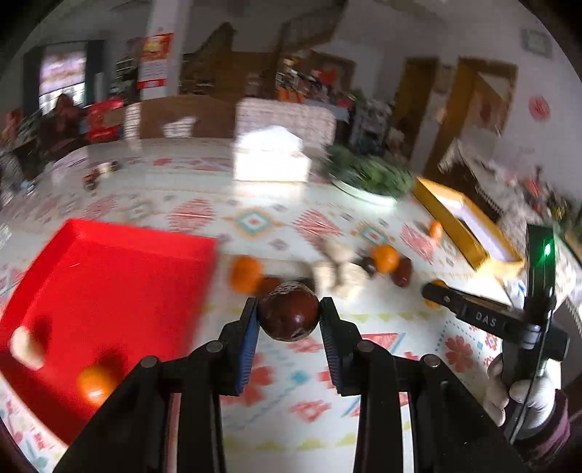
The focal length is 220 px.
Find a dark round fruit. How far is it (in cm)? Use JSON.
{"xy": [287, 316], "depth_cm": 10.1}
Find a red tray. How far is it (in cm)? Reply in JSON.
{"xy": [110, 294], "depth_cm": 17.1}
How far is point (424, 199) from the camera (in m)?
0.48
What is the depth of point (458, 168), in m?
1.34
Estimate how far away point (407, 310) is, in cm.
22.9
